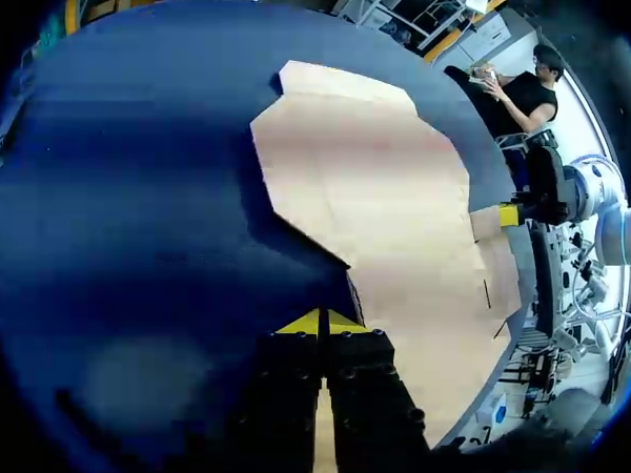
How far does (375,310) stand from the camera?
13.5 cm

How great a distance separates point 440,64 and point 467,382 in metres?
4.285

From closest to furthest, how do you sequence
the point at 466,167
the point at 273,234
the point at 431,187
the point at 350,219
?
the point at 273,234, the point at 350,219, the point at 431,187, the point at 466,167

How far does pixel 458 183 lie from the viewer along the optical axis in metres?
0.225

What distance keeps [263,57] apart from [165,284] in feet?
0.665

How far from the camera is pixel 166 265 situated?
0.306 ft

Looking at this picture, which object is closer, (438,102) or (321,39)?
(321,39)

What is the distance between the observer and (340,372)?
0.064 metres

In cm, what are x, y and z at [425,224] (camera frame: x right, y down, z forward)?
(9.6, -1.0, 17.8)

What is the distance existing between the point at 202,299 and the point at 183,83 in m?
0.153

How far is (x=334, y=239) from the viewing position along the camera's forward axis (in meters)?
0.133

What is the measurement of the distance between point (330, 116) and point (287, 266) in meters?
0.123

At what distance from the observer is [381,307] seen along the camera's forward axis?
137 millimetres

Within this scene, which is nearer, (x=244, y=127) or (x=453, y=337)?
(x=244, y=127)

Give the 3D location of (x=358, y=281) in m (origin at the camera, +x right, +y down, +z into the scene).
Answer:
(0.026, 0.028, 0.134)

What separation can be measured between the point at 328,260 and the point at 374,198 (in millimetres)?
61

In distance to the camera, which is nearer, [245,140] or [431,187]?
[245,140]

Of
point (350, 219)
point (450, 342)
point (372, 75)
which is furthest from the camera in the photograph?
point (372, 75)

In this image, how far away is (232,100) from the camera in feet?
0.427

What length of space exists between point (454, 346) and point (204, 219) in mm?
231

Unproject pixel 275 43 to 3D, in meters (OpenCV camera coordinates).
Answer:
(-0.046, -0.204, 0.166)

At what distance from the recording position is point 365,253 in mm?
141

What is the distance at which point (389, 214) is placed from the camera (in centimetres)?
16.0
